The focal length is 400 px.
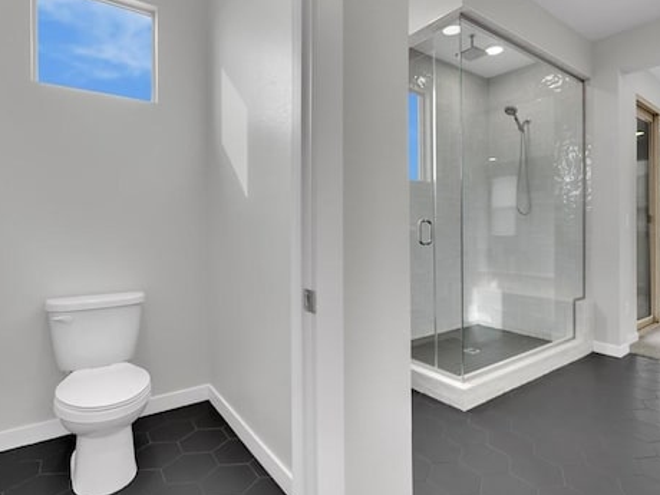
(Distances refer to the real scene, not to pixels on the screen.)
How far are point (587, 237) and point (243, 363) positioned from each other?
2999 millimetres

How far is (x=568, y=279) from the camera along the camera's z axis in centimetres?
336

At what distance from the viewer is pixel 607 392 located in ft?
8.20

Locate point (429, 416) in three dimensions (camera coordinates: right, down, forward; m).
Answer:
(0.58, 0.97, 2.29)

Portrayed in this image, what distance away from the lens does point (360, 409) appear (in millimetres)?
1152

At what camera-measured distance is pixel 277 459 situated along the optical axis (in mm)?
1753

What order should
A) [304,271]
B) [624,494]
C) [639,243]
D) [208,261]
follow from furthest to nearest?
1. [639,243]
2. [208,261]
3. [624,494]
4. [304,271]

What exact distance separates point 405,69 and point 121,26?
200 cm

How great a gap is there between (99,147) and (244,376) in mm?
1460

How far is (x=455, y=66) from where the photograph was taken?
2.74m

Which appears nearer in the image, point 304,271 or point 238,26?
point 304,271

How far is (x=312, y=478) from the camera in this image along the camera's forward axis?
1.10m

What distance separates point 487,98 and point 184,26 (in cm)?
226

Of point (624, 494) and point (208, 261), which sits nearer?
point (624, 494)

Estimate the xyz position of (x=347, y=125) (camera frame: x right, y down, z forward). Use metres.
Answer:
(0.05, -0.34, 1.09)

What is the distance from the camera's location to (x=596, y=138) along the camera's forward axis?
3197 mm

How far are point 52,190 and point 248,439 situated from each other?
5.27 ft

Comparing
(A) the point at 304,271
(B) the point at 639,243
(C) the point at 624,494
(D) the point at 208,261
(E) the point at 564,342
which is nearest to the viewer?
(A) the point at 304,271

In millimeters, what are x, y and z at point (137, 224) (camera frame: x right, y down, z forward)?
(-1085, -135, 2358)

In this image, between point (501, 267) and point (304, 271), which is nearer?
point (304, 271)

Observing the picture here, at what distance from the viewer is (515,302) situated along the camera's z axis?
342cm

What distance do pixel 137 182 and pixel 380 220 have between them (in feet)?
5.70

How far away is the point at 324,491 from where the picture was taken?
110 centimetres
